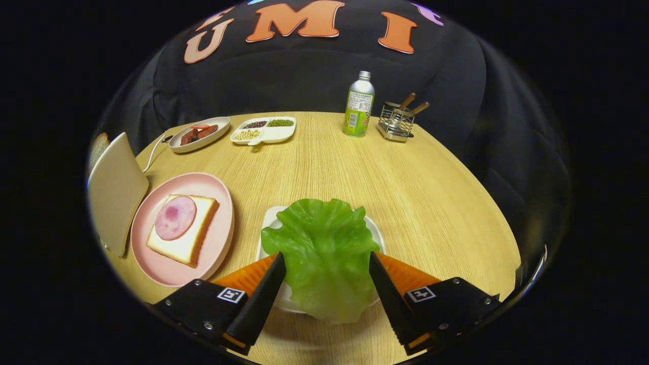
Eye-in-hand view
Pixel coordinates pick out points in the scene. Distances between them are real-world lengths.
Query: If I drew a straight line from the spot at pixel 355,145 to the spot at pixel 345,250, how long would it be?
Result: 27.8 cm
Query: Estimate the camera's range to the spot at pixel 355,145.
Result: 35.9 cm
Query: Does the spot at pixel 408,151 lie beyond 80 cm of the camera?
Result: nope
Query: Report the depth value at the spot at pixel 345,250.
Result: 15.2 cm
